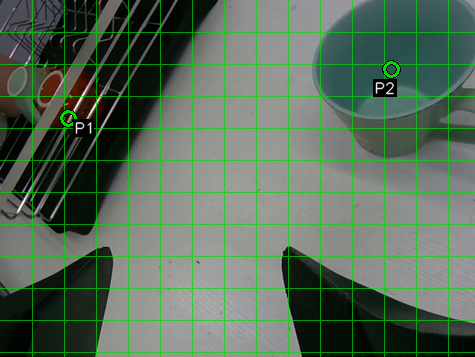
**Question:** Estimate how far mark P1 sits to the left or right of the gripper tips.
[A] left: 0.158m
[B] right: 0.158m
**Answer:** A

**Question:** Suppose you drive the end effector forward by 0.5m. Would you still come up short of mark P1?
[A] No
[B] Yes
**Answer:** A

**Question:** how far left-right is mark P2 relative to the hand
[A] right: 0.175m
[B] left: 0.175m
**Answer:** A

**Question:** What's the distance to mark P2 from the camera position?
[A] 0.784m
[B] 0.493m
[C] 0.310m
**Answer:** C

